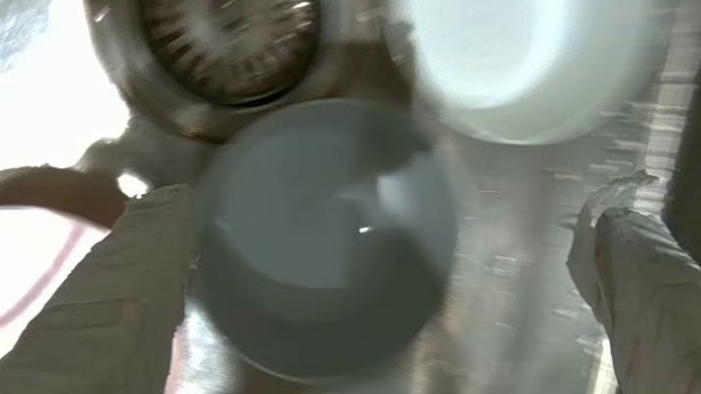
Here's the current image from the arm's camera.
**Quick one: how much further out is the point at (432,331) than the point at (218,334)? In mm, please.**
46 mm

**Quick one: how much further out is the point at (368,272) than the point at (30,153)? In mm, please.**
50 mm

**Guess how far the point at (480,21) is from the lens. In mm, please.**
304 mm

